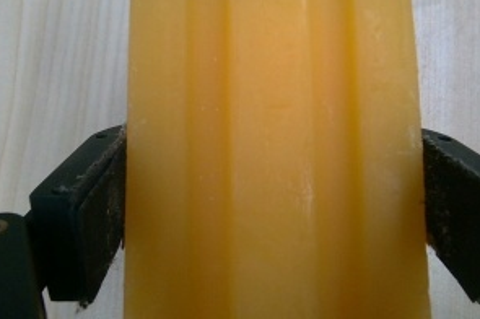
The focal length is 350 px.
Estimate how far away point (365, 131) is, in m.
0.072
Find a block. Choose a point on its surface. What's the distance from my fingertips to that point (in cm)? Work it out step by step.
Where the fingertips would meet: pixel (266, 147), depth ≈ 11.4 cm
Block: pixel (274, 148), depth ≈ 7.2 cm
Ahead = object depth - fingertip depth = 7.2 - 11.4 = -4.2 cm
Right of the fingertips ≈ -0.2 cm
Down from the fingertips ≈ -0.2 cm
Total distance = √(ahead² + right² + down²) = √((-4.2)² + (-0.2)² + (-0.2)²) = 4.2 cm
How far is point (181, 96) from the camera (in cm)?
7.5
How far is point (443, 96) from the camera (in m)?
0.169
